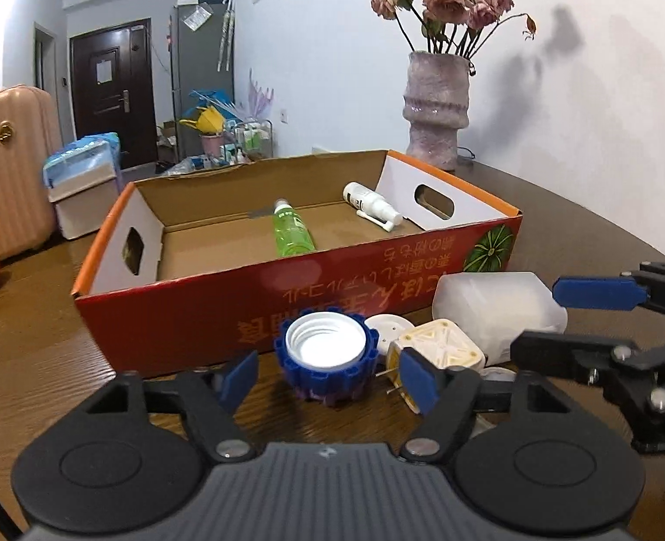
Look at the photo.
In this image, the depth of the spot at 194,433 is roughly 0.06 metres.
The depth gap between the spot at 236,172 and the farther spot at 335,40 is 0.75 metres.
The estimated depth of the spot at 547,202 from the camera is 0.50 metres.
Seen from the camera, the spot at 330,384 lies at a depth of 0.15 metres.
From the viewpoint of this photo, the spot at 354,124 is 1.17 metres away.
